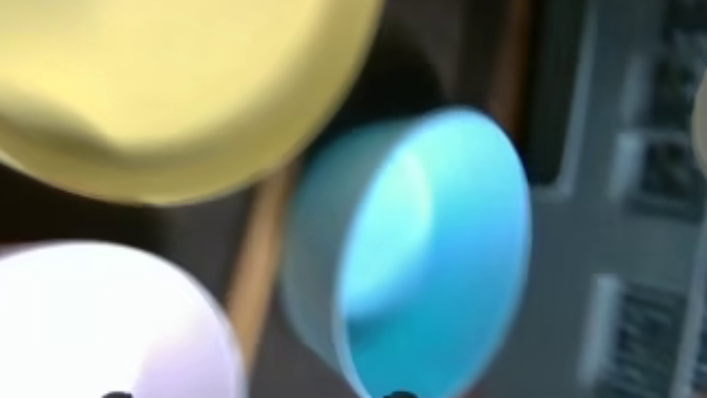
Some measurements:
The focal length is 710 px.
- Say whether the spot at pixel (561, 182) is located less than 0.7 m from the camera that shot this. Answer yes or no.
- yes
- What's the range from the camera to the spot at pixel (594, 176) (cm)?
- The depth is 36.7 cm.
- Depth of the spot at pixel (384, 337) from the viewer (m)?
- I'd say 0.329 m.
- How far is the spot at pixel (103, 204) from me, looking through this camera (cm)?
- About 22.2 cm from the camera.
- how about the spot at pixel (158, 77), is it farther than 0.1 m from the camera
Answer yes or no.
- yes
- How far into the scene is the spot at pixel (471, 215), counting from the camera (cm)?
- It's about 33.3 cm away.
